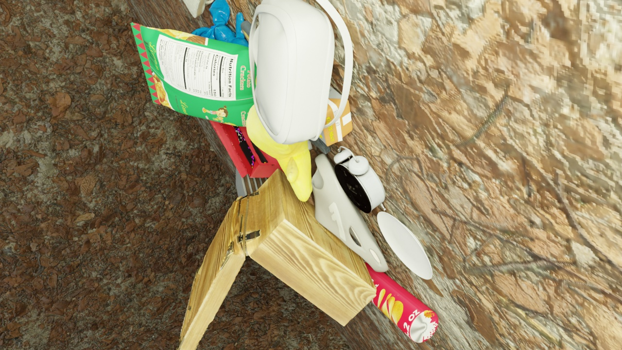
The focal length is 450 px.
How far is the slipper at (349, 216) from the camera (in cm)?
84.9
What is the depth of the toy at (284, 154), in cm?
77.6
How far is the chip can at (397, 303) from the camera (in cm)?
92.6
